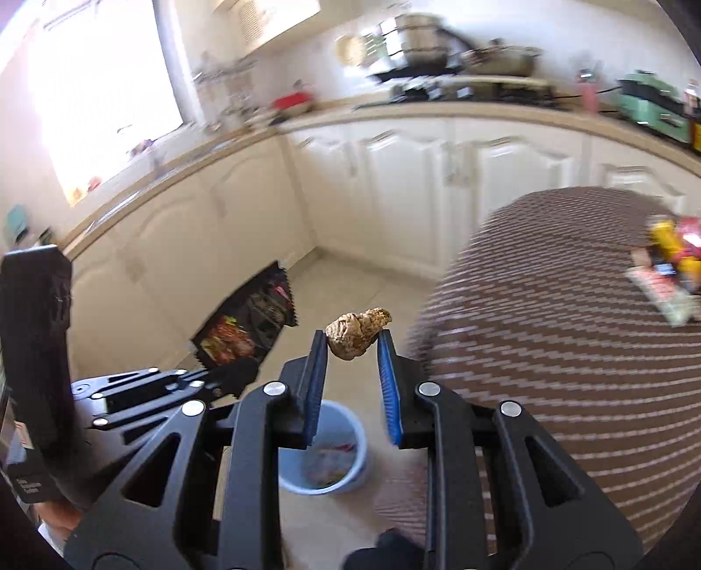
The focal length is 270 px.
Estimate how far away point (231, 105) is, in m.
1.361
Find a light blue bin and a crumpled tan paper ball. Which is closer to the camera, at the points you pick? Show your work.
Light blue bin: at (324, 456), depth ≈ 67.0 cm
Crumpled tan paper ball: at (357, 327), depth ≈ 12.0 cm
Depths: 12.0 < 67.0
Closer: crumpled tan paper ball
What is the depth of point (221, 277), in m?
1.105
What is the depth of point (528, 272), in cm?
20.0
